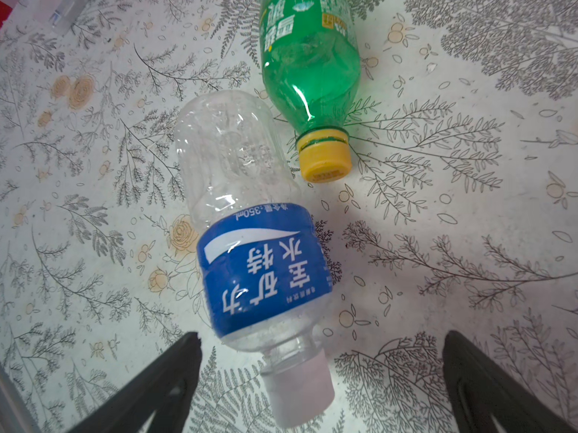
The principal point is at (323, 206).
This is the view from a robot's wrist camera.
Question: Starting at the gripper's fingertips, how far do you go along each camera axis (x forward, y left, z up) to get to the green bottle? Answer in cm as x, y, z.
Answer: (3.7, 0.6, 13.5)

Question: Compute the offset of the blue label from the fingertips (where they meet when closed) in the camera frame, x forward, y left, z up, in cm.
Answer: (1.4, 2.5, 3.0)

